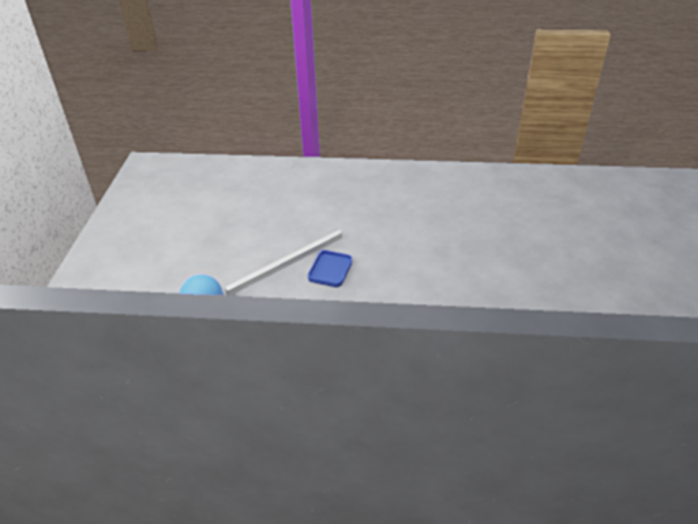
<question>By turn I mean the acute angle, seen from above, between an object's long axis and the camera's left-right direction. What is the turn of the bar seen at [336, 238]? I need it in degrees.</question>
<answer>38</answer>
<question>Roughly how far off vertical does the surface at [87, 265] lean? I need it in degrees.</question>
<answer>90</answer>
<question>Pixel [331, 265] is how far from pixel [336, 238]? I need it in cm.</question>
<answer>7</answer>
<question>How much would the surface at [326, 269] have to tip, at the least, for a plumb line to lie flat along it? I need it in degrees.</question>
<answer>90</answer>
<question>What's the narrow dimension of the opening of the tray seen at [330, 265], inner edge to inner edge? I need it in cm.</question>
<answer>5</answer>
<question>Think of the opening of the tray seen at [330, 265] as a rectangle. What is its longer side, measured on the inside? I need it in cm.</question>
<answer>7</answer>
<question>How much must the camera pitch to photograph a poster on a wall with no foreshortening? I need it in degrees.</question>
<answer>42</answer>
